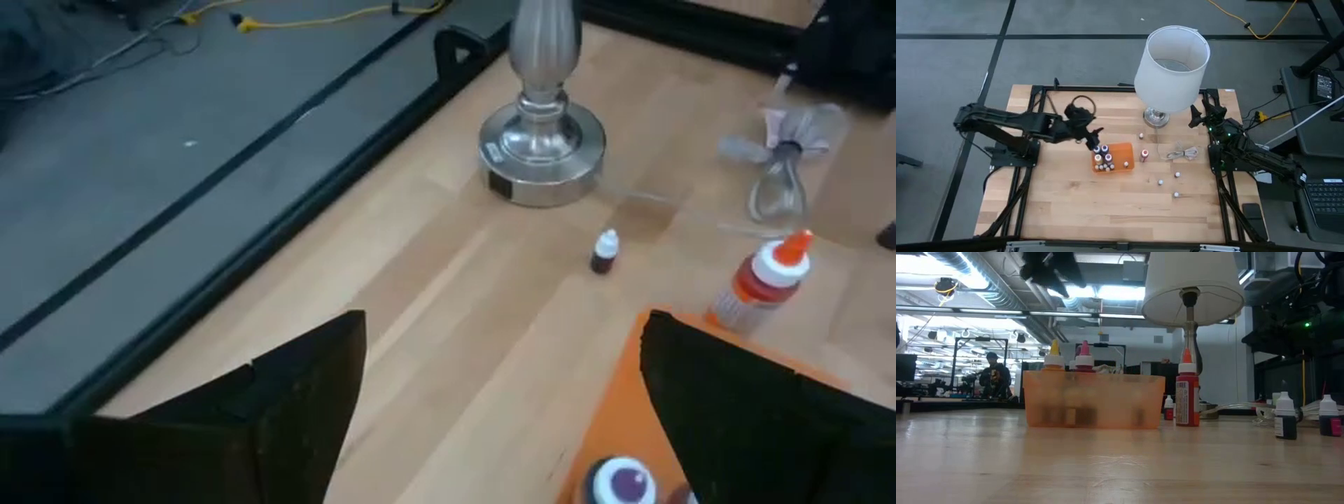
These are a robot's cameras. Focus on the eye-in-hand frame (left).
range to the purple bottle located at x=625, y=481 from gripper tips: 17.3 centimeters
